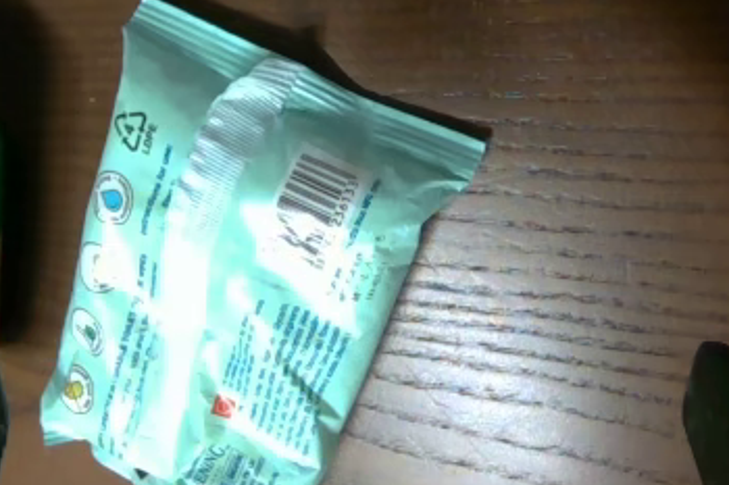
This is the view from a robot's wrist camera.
Prompt: the spot where the mint-green packet at <271, 186> is: what camera-relative move (left/right, up/down, forward/back) gets the small barcode at <319, 190> there? Use m.
Response: 0.010m to the left, 0.001m up, 0.002m forward

Prompt: Is the small barcode at <319, 190> too wide for the robot's fingers, which open to 0.03m?
[1] No
[2] Yes
Response: [1]

